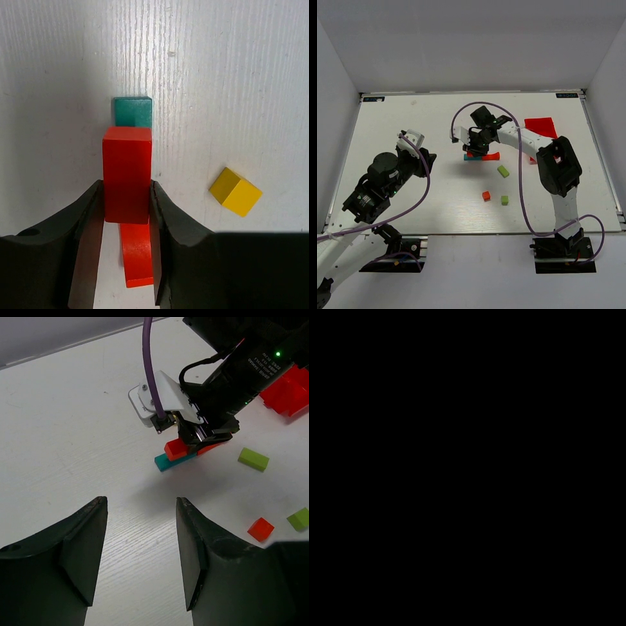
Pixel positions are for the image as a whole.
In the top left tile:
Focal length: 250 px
Question: What's the 3D distance the red block at x=126, y=168 to the surface at x=74, y=157?
Answer: The Euclidean distance from the red block at x=126, y=168 to the surface at x=74, y=157 measures 70 mm.

Question: How much further away from here is the yellow cube at x=235, y=190 than the red block at x=126, y=168?
Answer: Relative to the red block at x=126, y=168, the yellow cube at x=235, y=190 is further back by 62 mm.

Question: The teal bar at x=132, y=111 and the red bar at x=138, y=260: distance?
Answer: Taking depth into account, the teal bar at x=132, y=111 and the red bar at x=138, y=260 are 123 mm apart.

Question: how far away is the teal bar at x=132, y=111 from the camera in this shot
Answer: In camera coordinates, the teal bar at x=132, y=111 has a depth of 172 mm.

